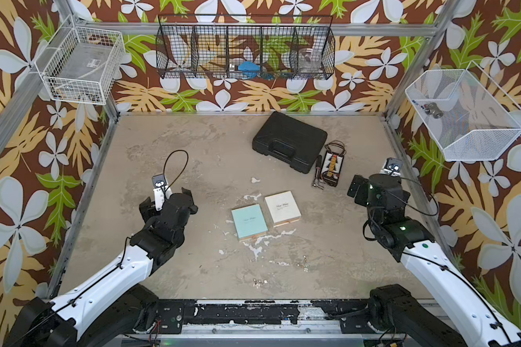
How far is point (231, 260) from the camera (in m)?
0.853
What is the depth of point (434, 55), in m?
1.000
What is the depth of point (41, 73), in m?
0.746
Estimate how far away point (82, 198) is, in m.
1.030
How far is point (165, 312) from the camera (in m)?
0.760
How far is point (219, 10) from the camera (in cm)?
92.1
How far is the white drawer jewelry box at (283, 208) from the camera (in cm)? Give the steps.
Actual size ≈ 10.3 cm
Edges: (268, 213), (298, 203)
Size in pixels = √((298 - 268)² + (213 - 203)²) = 32 px
Focal length ≈ 290 px
Depth = focal length · actual size / size in pixels = 290 · 10.3 / 32 = 93.3 cm
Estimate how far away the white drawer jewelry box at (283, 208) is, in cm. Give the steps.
Actual size ≈ 10.3 cm
Edges: (278, 193), (288, 223)
Size in pixels = √((288 - 278)² + (223 - 193)²) = 32 px
Depth = focal length · actual size / size in pixels = 290 · 10.3 / 32 = 93.3 cm
